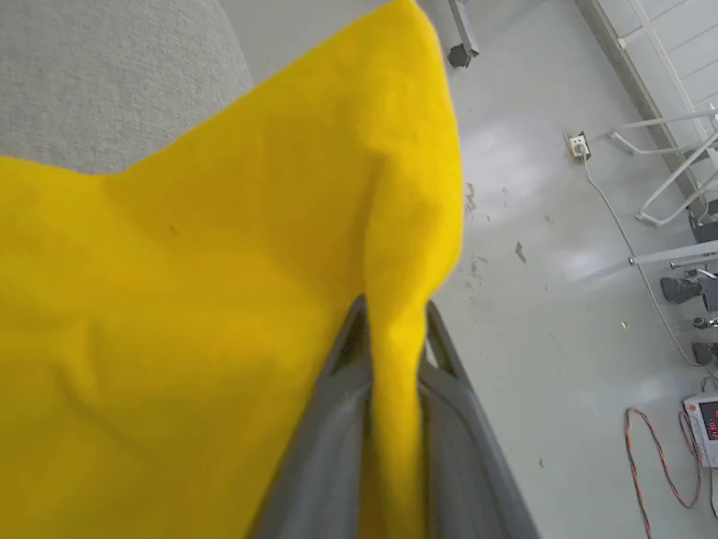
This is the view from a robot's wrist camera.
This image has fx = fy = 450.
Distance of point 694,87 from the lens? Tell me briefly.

2.525 metres or so.

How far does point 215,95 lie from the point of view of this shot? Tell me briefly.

I'd say 0.257 metres.

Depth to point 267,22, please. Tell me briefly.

Maybe 0.846 metres.

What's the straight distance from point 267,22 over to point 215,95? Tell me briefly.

About 0.697 metres apart.

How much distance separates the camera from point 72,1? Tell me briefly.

Its depth is about 0.208 metres.

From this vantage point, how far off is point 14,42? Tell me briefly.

That's 0.182 metres.

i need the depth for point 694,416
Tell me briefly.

Approximately 1.782 metres.

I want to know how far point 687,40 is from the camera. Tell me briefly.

It's about 2.393 metres away.

